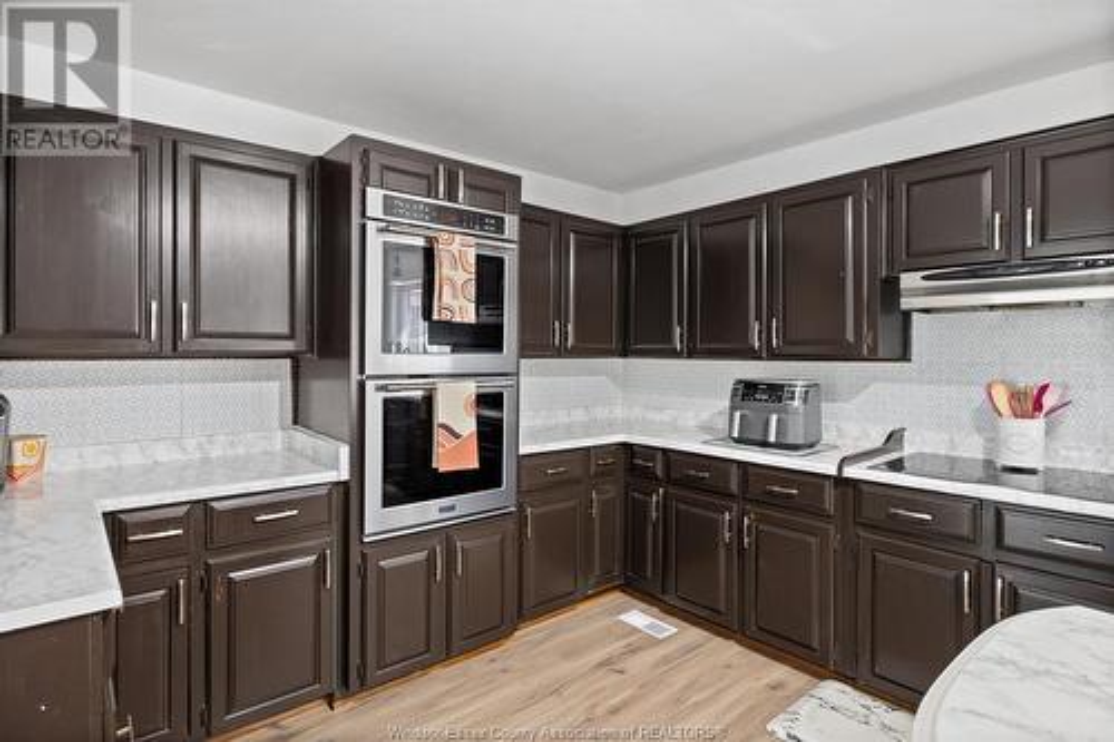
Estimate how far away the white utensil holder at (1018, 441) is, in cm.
244.3
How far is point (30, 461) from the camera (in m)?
2.180
